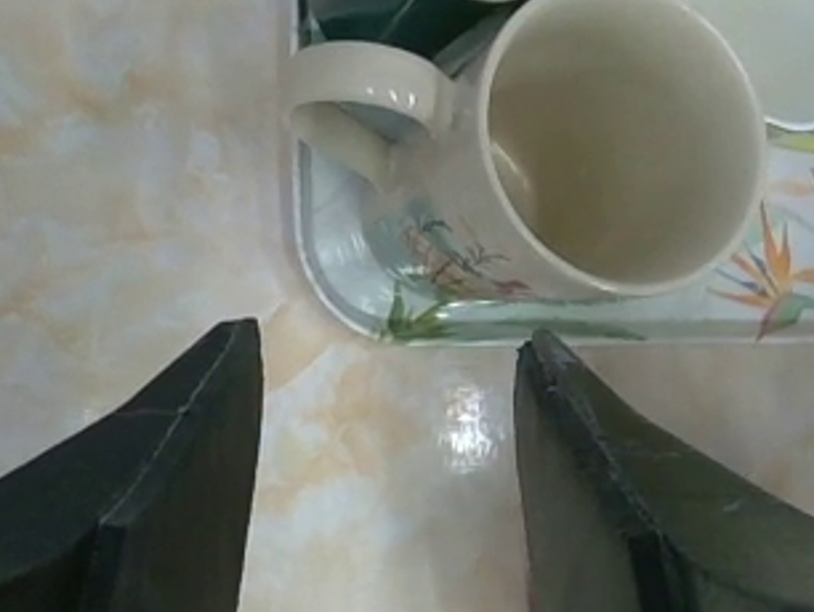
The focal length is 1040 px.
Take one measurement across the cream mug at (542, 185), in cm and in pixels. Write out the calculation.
Actual size ≈ 7.9 cm
Opposite edges: (502, 23), (571, 299)
Size in the image = √((571 - 502)² + (299 - 23)²) = 284 px
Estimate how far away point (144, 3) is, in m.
0.401
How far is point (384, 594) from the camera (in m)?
0.391
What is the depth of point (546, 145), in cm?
39.3
